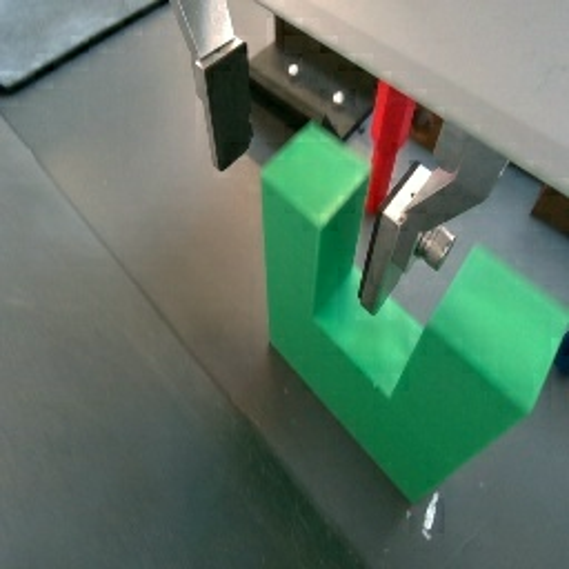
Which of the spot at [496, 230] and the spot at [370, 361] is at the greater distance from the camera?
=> Out of the spot at [496, 230] and the spot at [370, 361], the one further from the camera is the spot at [496, 230].
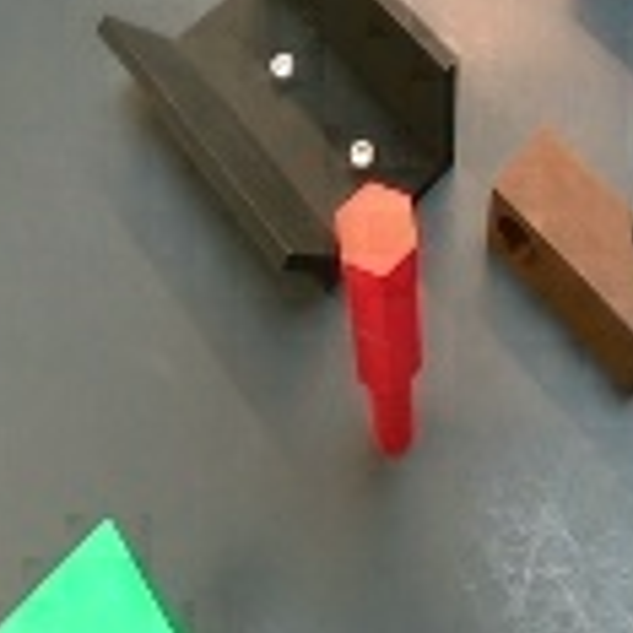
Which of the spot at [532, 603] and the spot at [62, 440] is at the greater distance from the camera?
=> Out of the spot at [532, 603] and the spot at [62, 440], the one further from the camera is the spot at [62, 440].
